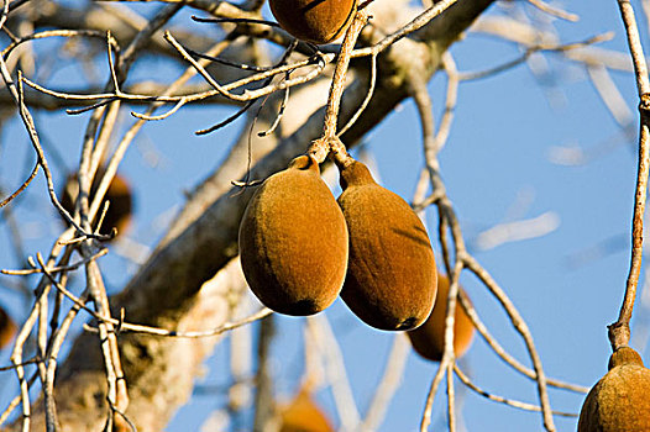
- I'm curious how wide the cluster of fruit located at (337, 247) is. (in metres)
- The cluster of fruit located at (337, 247): about 0.154 m.
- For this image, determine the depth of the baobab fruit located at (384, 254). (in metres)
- Around 1.067 m.
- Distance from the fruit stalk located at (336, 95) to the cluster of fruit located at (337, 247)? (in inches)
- Around 5.0 in, point to point.
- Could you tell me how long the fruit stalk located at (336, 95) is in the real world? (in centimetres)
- About 12.4 cm.
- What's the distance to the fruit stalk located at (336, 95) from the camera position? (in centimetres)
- Around 107.7 cm.
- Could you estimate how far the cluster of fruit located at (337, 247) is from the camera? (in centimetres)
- Roughly 102.8 cm.
